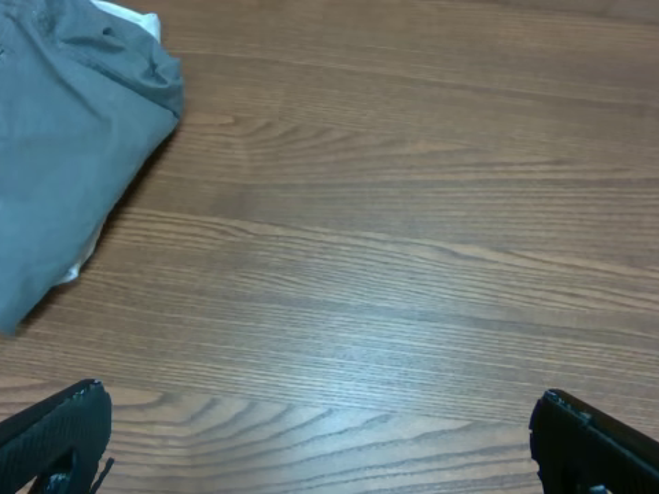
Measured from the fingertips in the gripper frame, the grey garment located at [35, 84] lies 241 mm left, 33 mm up and 318 mm forward.
